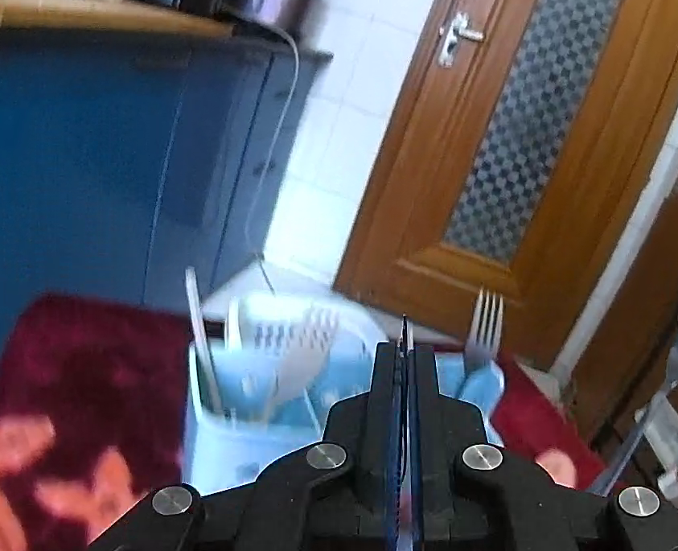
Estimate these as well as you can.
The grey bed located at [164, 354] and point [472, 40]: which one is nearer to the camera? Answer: no grey bed visible
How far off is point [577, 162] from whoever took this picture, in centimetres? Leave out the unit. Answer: 142.8
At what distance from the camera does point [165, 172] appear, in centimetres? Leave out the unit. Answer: 96.7
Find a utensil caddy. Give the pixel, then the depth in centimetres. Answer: [260, 402], 27.8 cm
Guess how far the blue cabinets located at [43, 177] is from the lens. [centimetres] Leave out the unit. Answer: 62.8
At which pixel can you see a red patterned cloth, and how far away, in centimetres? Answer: [83, 402], 35.2 cm
